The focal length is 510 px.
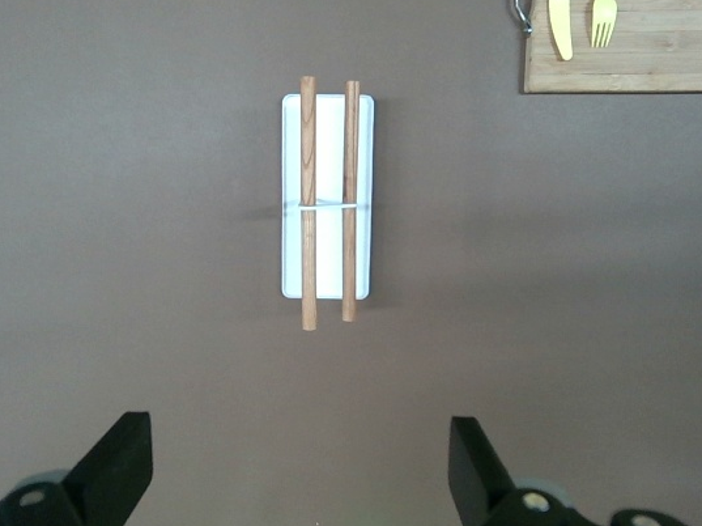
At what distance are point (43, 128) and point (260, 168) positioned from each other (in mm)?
258

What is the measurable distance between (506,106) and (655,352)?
1.203 feet

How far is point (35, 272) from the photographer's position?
0.605 m

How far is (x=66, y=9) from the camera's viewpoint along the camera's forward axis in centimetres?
55.3

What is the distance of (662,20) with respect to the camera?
1.894 ft

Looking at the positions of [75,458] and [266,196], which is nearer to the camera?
[266,196]

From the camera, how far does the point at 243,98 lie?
0.580 m

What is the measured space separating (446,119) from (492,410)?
0.370 m

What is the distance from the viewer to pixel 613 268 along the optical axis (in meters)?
0.635

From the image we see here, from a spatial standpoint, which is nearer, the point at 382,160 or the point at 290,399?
the point at 382,160

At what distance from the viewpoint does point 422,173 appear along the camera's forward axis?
60.4 cm

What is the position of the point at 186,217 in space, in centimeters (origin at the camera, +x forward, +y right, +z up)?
(60.1, -19.8, 5.4)

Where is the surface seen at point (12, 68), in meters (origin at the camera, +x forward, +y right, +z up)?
(0.561, -0.391, 0.224)

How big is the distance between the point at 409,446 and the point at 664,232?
0.416 metres

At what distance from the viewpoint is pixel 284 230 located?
0.596 meters

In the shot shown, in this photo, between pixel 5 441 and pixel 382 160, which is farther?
pixel 5 441

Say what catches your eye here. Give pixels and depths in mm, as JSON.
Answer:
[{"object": "tray", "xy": [327, 195], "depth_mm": 555}]

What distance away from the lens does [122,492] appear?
12.9 centimetres
